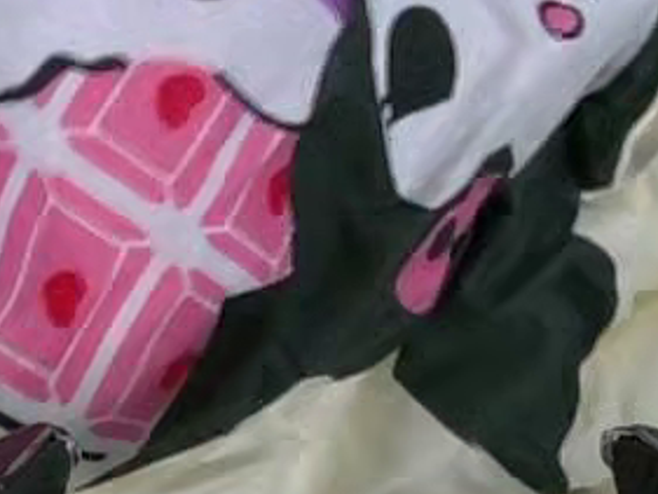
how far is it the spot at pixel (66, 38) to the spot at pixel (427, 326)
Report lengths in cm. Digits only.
13.2
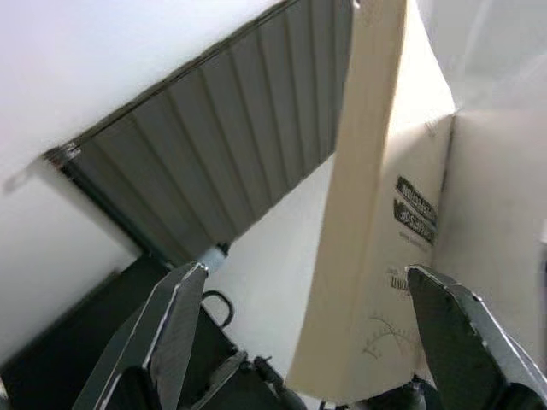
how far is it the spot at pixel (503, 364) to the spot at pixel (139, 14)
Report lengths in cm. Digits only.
96.7
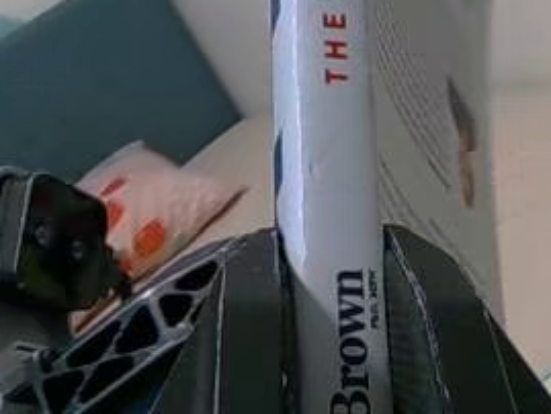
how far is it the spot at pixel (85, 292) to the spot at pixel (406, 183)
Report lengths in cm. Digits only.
17.5
